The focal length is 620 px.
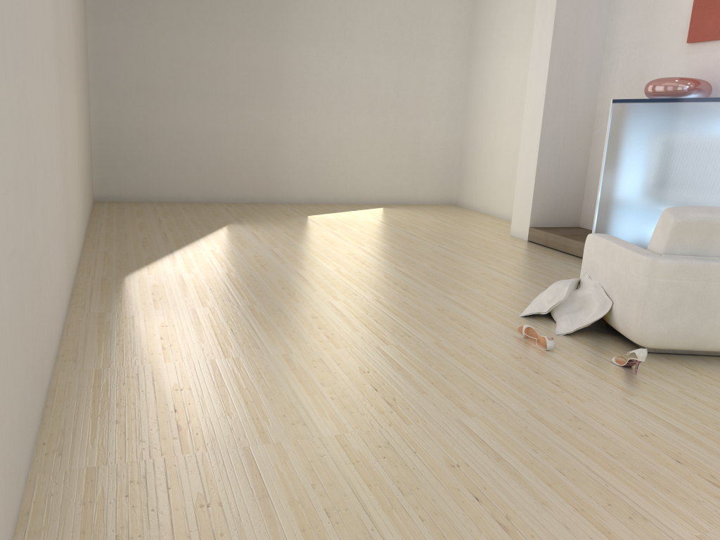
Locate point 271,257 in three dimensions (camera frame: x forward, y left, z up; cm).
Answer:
(552, 78, 11)

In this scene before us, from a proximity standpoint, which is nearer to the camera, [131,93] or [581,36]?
[581,36]

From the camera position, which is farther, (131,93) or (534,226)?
(131,93)

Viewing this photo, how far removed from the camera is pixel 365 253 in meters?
5.94

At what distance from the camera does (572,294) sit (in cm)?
411

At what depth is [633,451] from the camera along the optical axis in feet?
8.10

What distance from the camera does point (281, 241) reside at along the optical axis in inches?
247

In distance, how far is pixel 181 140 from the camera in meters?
8.40

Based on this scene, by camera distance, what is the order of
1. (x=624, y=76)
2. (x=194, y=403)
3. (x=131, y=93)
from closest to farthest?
1. (x=194, y=403)
2. (x=624, y=76)
3. (x=131, y=93)

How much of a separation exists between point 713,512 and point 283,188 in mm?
7597

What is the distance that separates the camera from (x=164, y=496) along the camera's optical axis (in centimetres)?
201

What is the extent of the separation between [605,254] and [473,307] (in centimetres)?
93

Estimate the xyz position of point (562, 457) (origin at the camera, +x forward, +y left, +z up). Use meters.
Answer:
(2.39, -0.78, -0.72)

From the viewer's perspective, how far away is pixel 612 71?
22.2 feet

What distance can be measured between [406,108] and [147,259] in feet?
17.9

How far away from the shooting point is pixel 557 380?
315cm

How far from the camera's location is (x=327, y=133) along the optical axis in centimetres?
909

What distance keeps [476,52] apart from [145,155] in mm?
5036

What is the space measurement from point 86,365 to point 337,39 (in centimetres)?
700

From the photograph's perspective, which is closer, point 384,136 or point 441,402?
point 441,402

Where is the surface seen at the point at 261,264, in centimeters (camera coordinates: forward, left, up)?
(524, 83, 4)

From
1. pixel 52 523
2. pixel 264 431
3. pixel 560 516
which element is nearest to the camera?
pixel 52 523

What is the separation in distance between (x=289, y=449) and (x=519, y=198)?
18.2 feet
